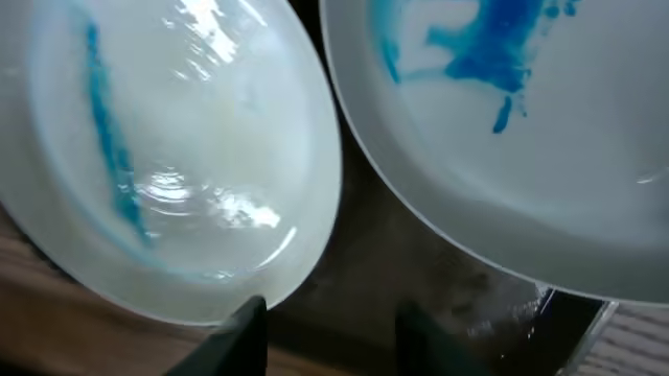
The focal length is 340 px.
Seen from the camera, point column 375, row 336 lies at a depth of 0.173 m.
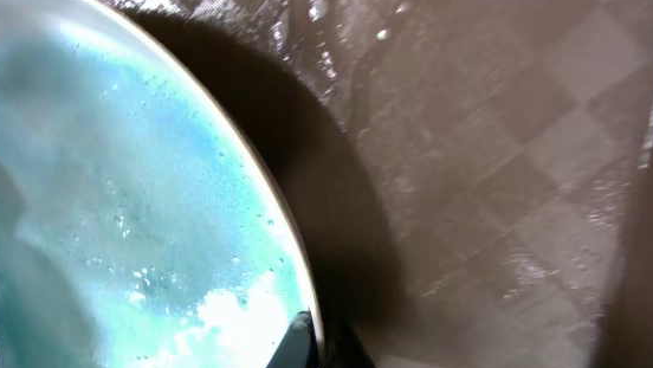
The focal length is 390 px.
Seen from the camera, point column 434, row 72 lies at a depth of 0.083 m.
